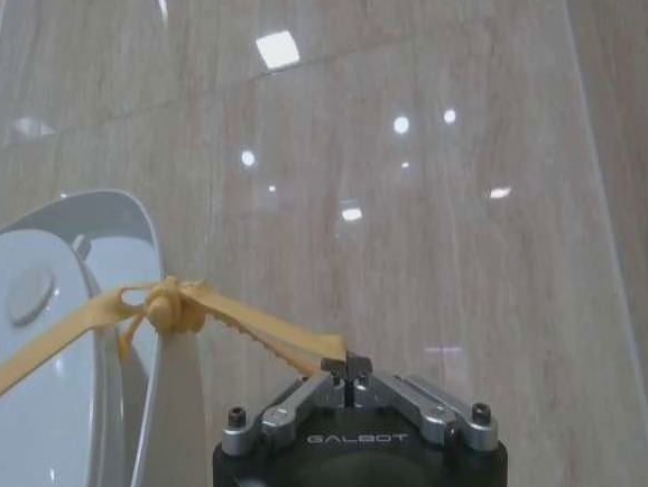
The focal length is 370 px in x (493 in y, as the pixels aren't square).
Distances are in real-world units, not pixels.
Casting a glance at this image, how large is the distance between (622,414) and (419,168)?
13.84 inches

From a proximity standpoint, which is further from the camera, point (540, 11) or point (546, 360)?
point (540, 11)

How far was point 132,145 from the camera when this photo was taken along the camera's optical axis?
728 mm

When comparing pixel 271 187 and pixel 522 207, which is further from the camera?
pixel 271 187

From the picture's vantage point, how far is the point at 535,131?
1.680 feet

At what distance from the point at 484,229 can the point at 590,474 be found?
0.256 m

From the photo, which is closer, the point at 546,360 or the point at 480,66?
the point at 546,360

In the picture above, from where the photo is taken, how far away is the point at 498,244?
0.497 metres

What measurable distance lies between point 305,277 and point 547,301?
340 mm

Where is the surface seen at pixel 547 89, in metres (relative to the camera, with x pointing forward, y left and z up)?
(0.524, -0.326, 0.168)

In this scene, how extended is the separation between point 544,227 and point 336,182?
30.1 centimetres

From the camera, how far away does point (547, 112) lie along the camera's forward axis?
0.515 meters

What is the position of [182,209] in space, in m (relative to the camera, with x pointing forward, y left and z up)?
(0.673, 0.260, 0.046)

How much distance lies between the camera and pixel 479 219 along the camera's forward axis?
50.9 cm

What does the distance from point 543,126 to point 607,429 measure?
31.0 cm

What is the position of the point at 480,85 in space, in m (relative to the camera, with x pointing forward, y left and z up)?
(0.548, -0.237, 0.179)

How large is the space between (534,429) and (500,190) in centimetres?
24.1

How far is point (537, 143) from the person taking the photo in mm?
508

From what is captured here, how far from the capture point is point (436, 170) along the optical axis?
1.774 ft

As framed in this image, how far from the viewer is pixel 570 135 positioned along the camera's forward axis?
0.507m

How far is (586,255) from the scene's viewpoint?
1.549 feet
